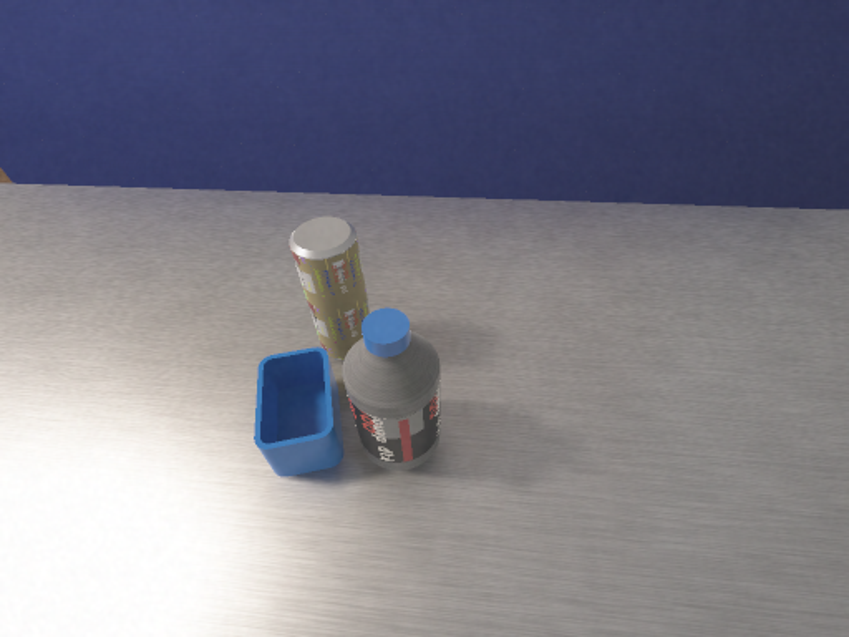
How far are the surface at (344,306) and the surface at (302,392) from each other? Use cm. approx. 9.3cm
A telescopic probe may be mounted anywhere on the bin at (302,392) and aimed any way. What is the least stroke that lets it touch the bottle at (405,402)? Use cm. approx. 1.5cm
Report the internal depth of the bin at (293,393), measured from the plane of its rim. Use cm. approx. 4.4cm
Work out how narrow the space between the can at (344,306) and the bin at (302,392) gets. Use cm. approx. 2.1cm
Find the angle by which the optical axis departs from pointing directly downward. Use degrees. approx. 43°
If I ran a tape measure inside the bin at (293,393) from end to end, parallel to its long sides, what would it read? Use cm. approx. 7.9cm
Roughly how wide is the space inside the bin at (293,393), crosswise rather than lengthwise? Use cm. approx. 4.9cm
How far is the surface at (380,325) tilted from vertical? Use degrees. approx. 90°
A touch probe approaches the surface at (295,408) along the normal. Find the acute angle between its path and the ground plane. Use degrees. approx. 90°
